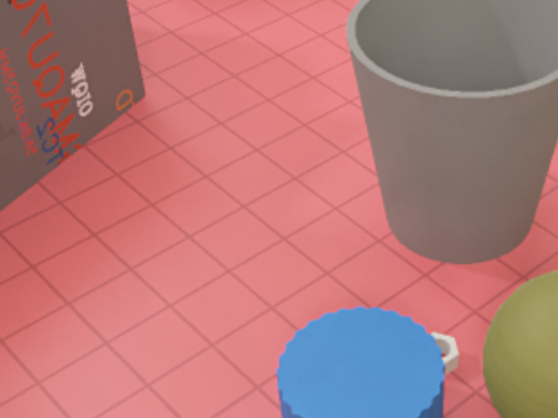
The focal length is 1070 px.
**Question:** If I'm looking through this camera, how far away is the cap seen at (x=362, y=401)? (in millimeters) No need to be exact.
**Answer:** 310

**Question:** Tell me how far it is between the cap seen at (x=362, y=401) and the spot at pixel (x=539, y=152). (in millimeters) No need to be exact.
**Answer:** 109

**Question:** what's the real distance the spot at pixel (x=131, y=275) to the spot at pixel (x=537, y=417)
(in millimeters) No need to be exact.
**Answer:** 168

